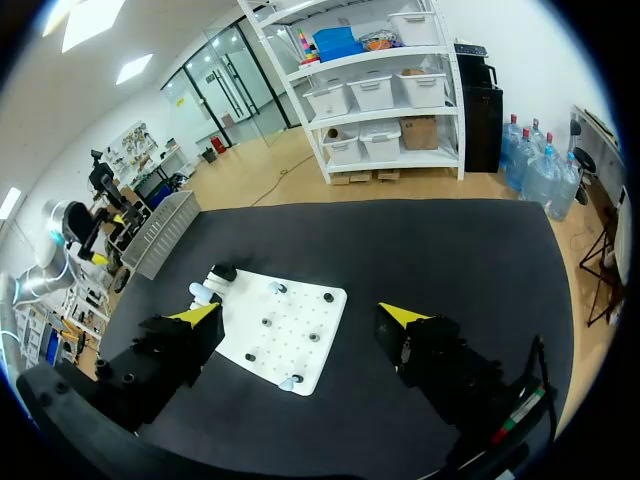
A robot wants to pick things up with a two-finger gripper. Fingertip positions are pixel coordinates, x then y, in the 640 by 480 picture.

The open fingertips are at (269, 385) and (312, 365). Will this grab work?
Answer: No

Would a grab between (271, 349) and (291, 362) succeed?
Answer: No

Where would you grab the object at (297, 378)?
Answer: [[283, 375], [306, 390]]

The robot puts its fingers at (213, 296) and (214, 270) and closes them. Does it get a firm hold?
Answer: No

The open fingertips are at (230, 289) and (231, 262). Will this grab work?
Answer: Yes

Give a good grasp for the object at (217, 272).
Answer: [[221, 287], [235, 264]]

